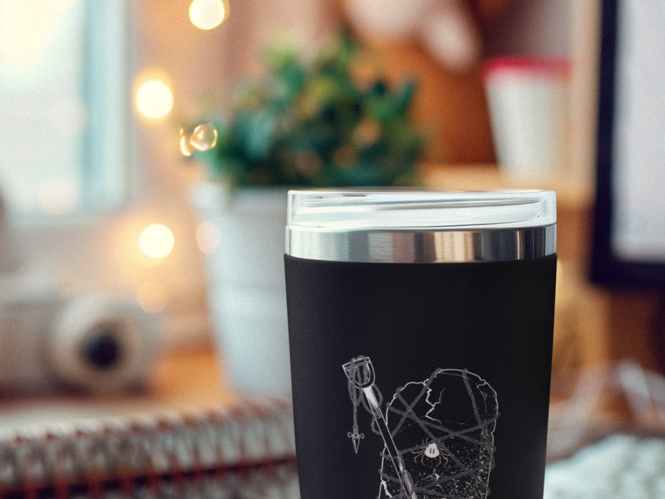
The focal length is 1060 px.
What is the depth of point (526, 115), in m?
0.936
